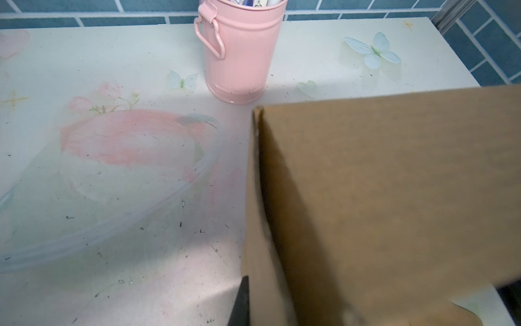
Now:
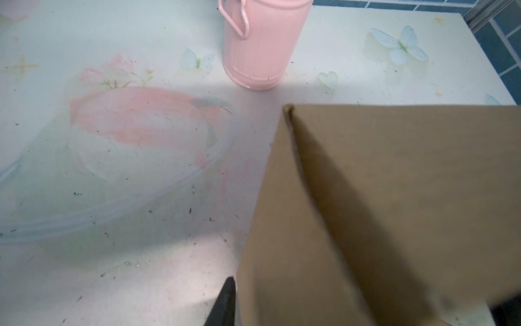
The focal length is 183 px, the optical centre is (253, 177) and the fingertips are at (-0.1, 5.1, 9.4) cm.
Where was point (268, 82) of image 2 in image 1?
[249, 95]
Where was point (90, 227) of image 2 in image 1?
[83, 249]
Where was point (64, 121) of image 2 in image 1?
[55, 148]
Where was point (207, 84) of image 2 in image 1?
[191, 102]
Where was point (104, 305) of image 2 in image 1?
[99, 325]
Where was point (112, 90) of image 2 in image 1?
[100, 115]
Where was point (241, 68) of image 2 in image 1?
[222, 84]
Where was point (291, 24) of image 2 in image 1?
[263, 42]
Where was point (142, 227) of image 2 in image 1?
[134, 244]
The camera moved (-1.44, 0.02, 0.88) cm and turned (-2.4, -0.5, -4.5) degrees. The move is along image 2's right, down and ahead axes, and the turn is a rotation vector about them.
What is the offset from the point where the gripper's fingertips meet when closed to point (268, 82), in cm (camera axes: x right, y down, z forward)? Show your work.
Same point in image 1: (249, 95)
Lens distortion: small
With the camera's turn undone = (249, 95) rotated by (2.4, 0.5, 4.5) degrees = (257, 86)
Parallax in x = 257 - 268 = -11 px
Pixels from centre = 257 - 253 = 4 px
Depth = (focal length · move right - pixels from centre · move ahead) / parallax = (183 · (-1.44) - 4 · 0.88) / (-11) = (-263.52 - 3.52) / (-11) = -267.04 / (-11) = 24.3 cm
Right of the camera ≈ 2.0 cm
Down from the camera ≈ -11.9 cm
Offset = (right, down, depth) - fingertips = (2.0, -11.9, 24.3) - (-0.1, 5.1, 9.4) = (2.1, -17.0, 14.9) cm
Between the fingers? no
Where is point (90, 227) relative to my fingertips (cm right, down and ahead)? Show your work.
Same point in image 1: (83, 249)
Lens distortion: small
With the camera's turn undone = (83, 249) rotated by (2.4, 0.5, 4.5) degrees = (84, 227)
Parallax in x = 84 - 90 = -6 px, too small to triangulate
Estimated depth ≈ 18.0 cm
Right of the camera ≈ -16.0 cm
Down from the camera ≈ 4.5 cm
Offset = (right, down, depth) - fingertips = (-16.0, 4.5, 18.0) - (-0.1, 5.1, 9.4) = (-15.9, -0.6, 8.6) cm
Between the fingers? no
